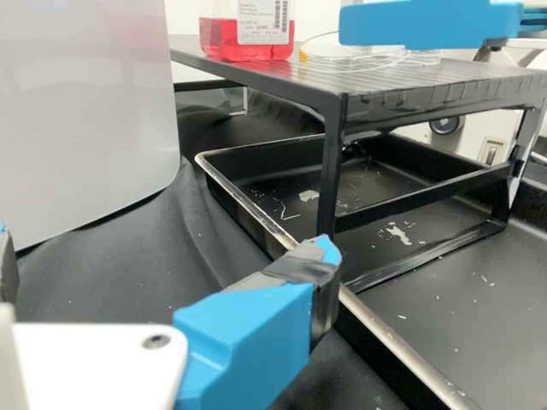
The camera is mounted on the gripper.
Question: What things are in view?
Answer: Black trays, black metal rack, bottle of red liquid, clear round dish, black cloth, grey panel, blue and white robot parts

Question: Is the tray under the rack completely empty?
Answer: No, it has a few pale scraps scattered in it.

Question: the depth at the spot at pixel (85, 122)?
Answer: approximately 13.7 inches

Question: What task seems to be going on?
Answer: Possibly handling lab items with a robot

